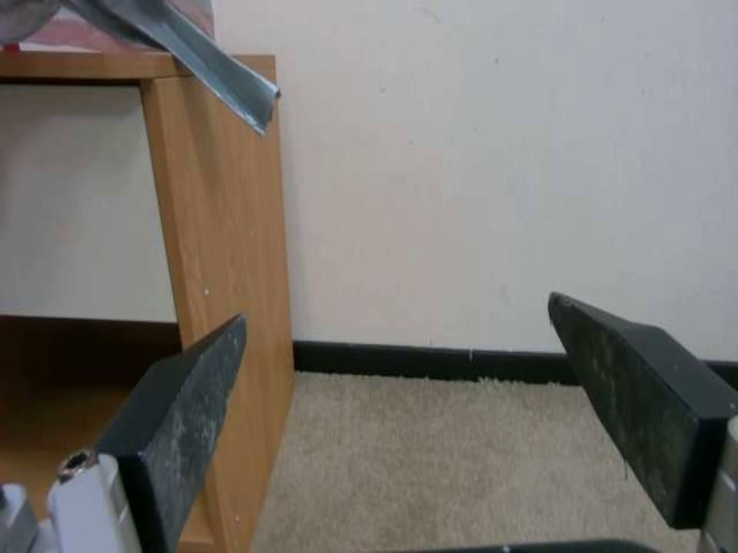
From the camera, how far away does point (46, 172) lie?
29.4 cm

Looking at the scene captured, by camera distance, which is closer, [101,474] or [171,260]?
[101,474]

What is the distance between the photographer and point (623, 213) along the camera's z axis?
0.640 m

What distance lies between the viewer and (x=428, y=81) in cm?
58.6

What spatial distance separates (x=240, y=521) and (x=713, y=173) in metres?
0.812

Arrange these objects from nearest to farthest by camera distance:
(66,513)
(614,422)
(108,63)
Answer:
(66,513) → (614,422) → (108,63)

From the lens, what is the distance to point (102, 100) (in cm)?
27.2

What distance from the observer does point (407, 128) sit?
61.0 centimetres

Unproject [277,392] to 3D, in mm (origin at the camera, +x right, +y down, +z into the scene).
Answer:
(-150, 138, 604)

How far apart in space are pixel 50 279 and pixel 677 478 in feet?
1.397

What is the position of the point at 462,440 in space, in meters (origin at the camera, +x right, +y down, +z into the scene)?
(0.156, 0.209, 0.642)

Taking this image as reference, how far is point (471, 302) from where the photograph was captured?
0.703 meters

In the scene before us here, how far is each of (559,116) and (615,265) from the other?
0.235 metres

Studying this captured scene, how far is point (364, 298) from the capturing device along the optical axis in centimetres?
70.6

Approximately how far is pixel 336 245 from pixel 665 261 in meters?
0.583

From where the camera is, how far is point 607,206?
0.637 m

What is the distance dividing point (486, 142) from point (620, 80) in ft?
0.686

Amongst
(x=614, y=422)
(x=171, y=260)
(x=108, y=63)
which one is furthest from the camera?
(x=171, y=260)

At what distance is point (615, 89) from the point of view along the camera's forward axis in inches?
22.87

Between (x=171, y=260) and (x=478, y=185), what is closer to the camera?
(x=171, y=260)

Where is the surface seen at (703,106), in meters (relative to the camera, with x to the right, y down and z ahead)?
(0.515, -0.198, 0.583)

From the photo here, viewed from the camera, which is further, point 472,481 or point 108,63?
point 472,481

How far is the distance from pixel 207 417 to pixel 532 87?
619 mm
